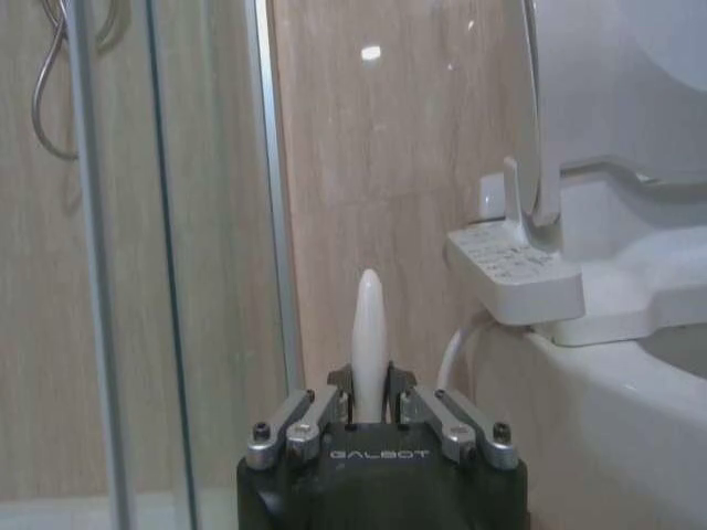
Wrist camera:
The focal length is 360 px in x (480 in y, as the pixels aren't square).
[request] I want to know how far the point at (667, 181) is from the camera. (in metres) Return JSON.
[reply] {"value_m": 0.397}
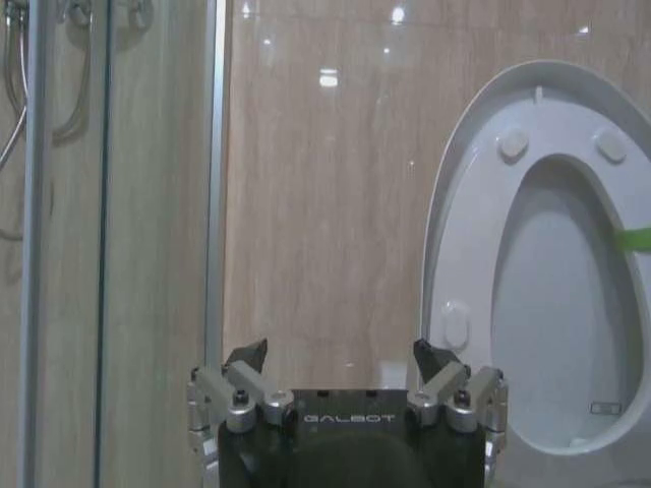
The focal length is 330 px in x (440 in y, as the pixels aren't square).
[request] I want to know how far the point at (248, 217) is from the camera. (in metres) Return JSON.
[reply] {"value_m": 0.807}
